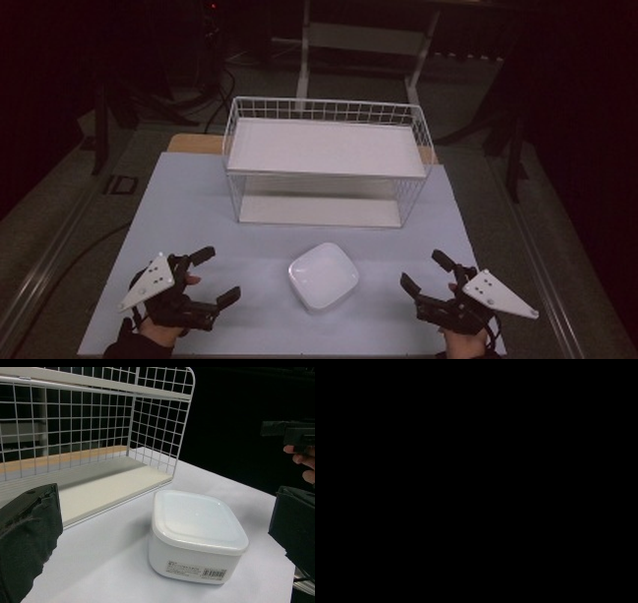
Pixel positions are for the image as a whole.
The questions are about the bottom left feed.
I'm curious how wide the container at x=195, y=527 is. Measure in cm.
10.5 centimetres
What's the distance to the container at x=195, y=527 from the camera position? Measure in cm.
24.6 centimetres
